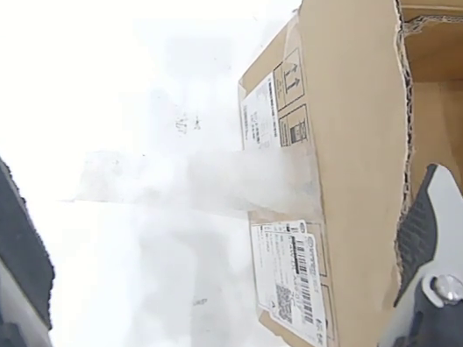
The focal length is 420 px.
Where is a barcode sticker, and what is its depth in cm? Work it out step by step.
Location: (287, 268)
Edges: (281, 222), (294, 332)
Apparent span = sqrt((294 - 281)^2 + (332 - 222)^2) = 111 px
Physical span: about 7.6 cm
Depth = focal length * physical span / apparent span = 420 * 7.6 / 111 = 28.8 cm
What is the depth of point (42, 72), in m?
0.381
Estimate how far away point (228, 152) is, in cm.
40.9
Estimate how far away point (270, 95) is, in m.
0.319
